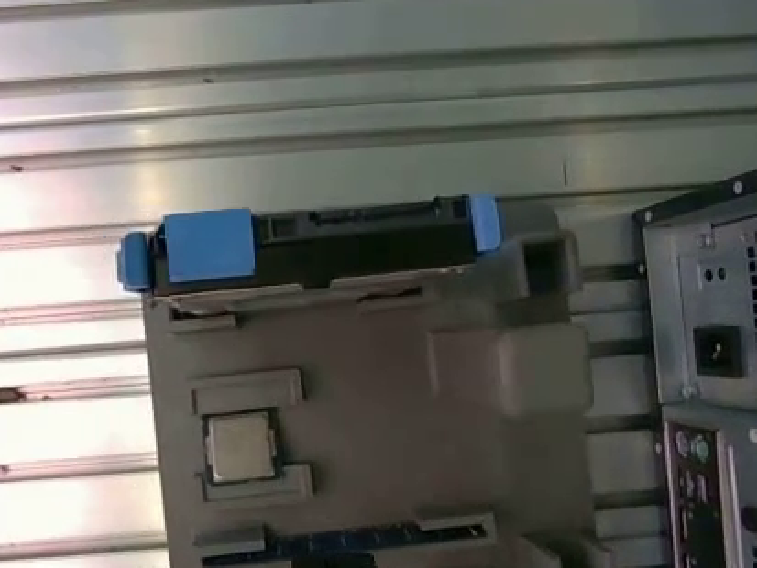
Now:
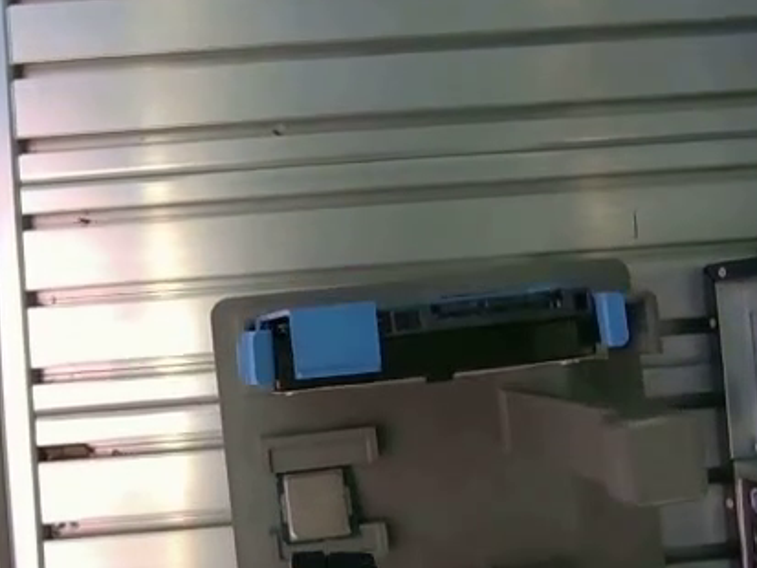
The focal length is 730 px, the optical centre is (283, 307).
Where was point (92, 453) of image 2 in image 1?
[22, 398]
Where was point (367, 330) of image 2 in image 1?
[242, 235]
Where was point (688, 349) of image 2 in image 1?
[618, 295]
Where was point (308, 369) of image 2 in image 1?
[181, 272]
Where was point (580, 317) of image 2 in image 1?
[458, 225]
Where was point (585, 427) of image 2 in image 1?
[484, 349]
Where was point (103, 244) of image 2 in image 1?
[33, 190]
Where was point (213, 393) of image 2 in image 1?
[140, 337]
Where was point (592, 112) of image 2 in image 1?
[523, 60]
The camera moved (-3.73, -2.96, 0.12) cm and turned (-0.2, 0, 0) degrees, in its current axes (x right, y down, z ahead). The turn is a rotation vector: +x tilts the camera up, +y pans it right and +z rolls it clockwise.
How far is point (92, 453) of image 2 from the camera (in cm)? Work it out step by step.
In image 1: (22, 398)
Lens distortion: small
Corrected for the turn = (22, 398) rotated by (0.2, 0, 0) degrees = (22, 395)
Disparity in x = 22 - 92 = -70 px
Pixels from centre = 22 - 283 = -261 px
Depth = (focal length * move right - pixels from centre * move ahead) / disparity = (730 * (-3.73) - (-261) * 0.12) / (-70) = (-2722.9 - (-31.32)) / (-70) = -2691.58 / (-70) = 38.5 cm
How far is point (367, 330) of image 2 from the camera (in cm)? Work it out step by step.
In image 1: (242, 235)
Lens distortion: small
Corrected for the turn = (242, 235) rotated by (0.2, 0, 0) degrees = (242, 232)
Disparity in x = 242 - 367 = -125 px
Pixels from centre = 242 - 283 = -41 px
Depth = (focal length * move right - pixels from centre * move ahead) / disparity = (730 * (-3.73) - (-41) * 0.12) / (-125) = (-2722.9 - (-4.92)) / (-125) = -2717.98 / (-125) = 21.7 cm
